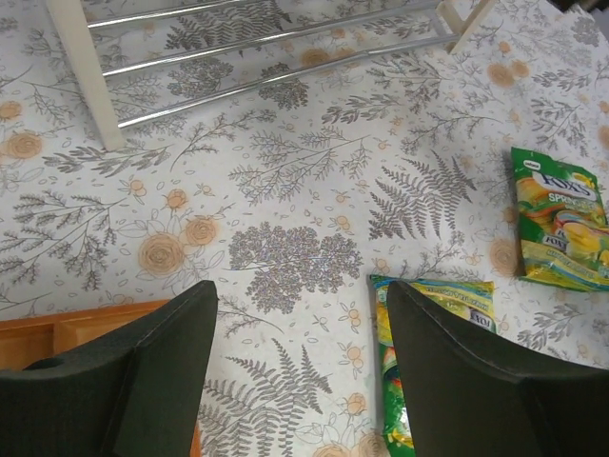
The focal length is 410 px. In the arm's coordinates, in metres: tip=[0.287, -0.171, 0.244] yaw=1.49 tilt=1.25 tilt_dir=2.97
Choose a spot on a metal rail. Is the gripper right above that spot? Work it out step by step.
Metal rail: at (132, 121)
Where the gripper would land: (241, 345)
Gap right in the image ~ -0.114 m
Gap up in the image ~ 0.193 m
Image right, in the arm's axes = (cos(yaw), sin(yaw)) = (cos(1.49), sin(1.49)) = (0.081, 0.997)
Image up, in the arm's axes = (-sin(yaw), cos(yaw)) = (-0.997, 0.081)
Move = gap right * image right + gap up * image up = -0.114 * (0.081, 0.997) + 0.193 * (-0.997, 0.081) = (-0.202, -0.098) m
Target = tip + move = (0.287, -0.171) + (-0.202, -0.098) = (0.085, -0.269) m
Length of the move = sqrt((-0.202)**2 + (-0.098)**2) = 0.225 m
Lined up (within 0.02 m)? 0.225 >= 0.02, so no
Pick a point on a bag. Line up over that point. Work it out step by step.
Bag: at (564, 232)
Where the gripper would land: (241, 345)
Gap right in the image ~ 0.345 m
Gap up in the image ~ 0.126 m
Image right, in the arm's axes = (cos(yaw), sin(yaw)) = (cos(1.49), sin(1.49)) = (0.081, 0.997)
Image up, in the arm's axes = (-sin(yaw), cos(yaw)) = (-0.997, 0.081)
Move = gap right * image right + gap up * image up = 0.345 * (0.081, 0.997) + 0.126 * (-0.997, 0.081) = (-0.098, 0.354) m
Target = tip + move = (0.287, -0.171) + (-0.098, 0.354) = (0.189, 0.183) m
Length of the move = sqrt((-0.098)**2 + 0.354**2) = 0.367 m
Lined up already (within 0.02 m)? 0.367 >= 0.02, so no
